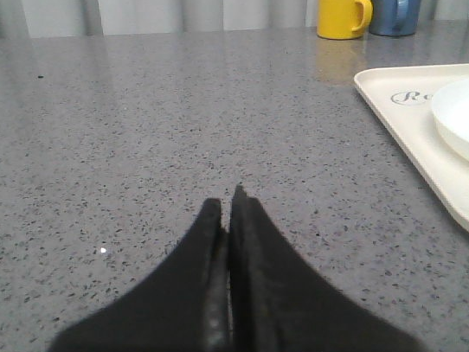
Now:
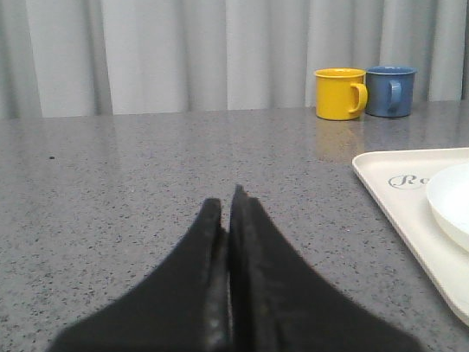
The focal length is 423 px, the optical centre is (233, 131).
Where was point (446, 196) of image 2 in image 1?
[451, 111]
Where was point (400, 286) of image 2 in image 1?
[399, 196]
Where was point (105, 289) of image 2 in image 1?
[98, 200]
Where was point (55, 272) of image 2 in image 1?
[47, 184]
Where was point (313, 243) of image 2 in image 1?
[312, 157]
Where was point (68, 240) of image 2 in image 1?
[60, 154]
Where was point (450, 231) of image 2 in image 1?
[454, 143]
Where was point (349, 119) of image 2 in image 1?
[351, 38]
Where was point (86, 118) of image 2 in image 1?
[75, 38]
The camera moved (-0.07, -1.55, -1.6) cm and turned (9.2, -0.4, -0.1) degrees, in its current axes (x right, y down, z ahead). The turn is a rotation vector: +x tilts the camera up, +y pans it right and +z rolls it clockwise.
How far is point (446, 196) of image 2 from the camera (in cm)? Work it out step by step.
Same point in image 1: (451, 111)
Lens distortion: small
Without the rotation = (451, 111) rotated by (-9.2, 0.4, 0.1) degrees = (456, 180)
Disparity in y = 180 − 196 = -16 px
Pixels from centre = 180 − 131 = 49 px
Depth = (focal length × move down − pixels from centre × move ahead) ÷ disparity = (423 × (-1.55) − 49 × (-1.6)) ÷ (-16) = (-655.65 − (-78.4)) ÷ (-16) = -577.25 ÷ (-16) = 36.1 cm
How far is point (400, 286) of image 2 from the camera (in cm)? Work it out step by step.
Same point in image 1: (399, 196)
Lens distortion: small
Without the rotation = (399, 196) rotated by (-9.2, 0.4, 0.1) degrees = (409, 269)
Disparity in y = 269 − 286 = -17 px
Pixels from centre = 269 − 131 = 138 px
Depth = (focal length × move down − pixels from centre × move ahead) ÷ disparity = (423 × (-1.55) − 138 × (-1.6)) ÷ (-17) = (-655.65 − (-220.8)) ÷ (-17) = -434.85 ÷ (-17) = 25.6 cm
